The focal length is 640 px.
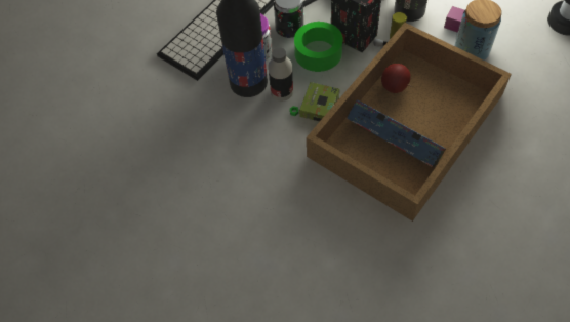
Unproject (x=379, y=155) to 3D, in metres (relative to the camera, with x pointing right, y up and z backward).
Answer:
(0.200, 0.012, -1.357)

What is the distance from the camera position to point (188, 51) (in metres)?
1.514

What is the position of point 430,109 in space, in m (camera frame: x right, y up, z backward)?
(0.318, 0.114, -1.412)

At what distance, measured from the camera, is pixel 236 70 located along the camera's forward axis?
1375 mm

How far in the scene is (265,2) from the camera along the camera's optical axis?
158.1 cm

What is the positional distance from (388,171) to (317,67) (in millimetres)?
306

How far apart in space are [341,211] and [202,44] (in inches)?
21.27

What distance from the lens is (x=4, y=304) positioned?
1226 mm

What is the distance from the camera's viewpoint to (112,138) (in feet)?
4.633

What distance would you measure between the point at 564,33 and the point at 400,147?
518 mm

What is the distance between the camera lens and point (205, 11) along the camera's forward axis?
1573 mm

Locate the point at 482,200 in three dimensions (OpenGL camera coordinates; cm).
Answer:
(39.6, -7.9, -129.7)

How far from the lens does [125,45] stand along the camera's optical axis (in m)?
1.551

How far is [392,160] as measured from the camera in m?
1.350

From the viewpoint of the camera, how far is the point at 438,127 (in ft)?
4.548
